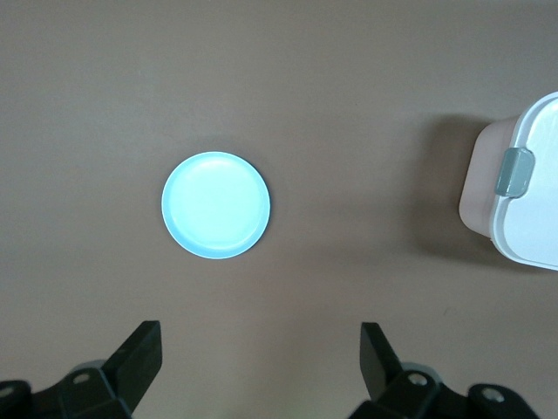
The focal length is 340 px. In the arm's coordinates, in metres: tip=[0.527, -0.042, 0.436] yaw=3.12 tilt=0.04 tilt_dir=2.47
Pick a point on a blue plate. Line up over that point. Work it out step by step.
Blue plate: at (215, 205)
Spot straight below the gripper: (267, 221)
Offset right in the image ~ -0.090 m
Offset up in the image ~ 0.028 m
Image right, in the arm's axes = (cos(yaw), sin(yaw)) = (cos(3.12), sin(3.12)) = (-1.000, 0.022)
Image up, in the arm's axes = (-sin(yaw), cos(yaw)) = (-0.022, -1.000)
Move = offset right * image right + offset up * image up = -0.090 * (-1.000, 0.022) + 0.028 * (-0.022, -1.000) = (0.089, -0.030) m
Goal = tip + move = (0.527, -0.042) + (0.089, -0.030) = (0.616, -0.072) m
Length of the move = sqrt(0.089**2 + (-0.030)**2) = 0.094 m
Lined up to begin with (within 0.02 m)? 0.094 >= 0.02, so no
